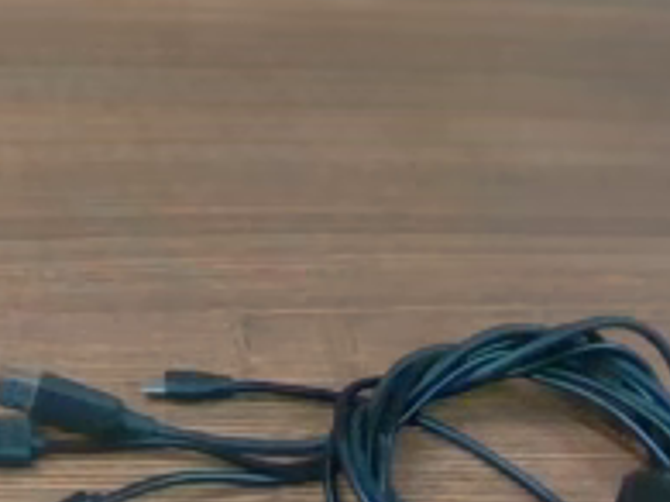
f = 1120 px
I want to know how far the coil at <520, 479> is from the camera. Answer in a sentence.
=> The z-distance from the camera to the coil at <520, 479> is 13.9 in.
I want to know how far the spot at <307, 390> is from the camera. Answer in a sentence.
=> The z-distance from the camera to the spot at <307, 390> is 14.3 in.
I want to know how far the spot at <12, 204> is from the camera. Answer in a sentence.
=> The z-distance from the camera to the spot at <12, 204> is 16.4 in.
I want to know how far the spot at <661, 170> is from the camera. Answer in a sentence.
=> The z-distance from the camera to the spot at <661, 170> is 20.5 in.
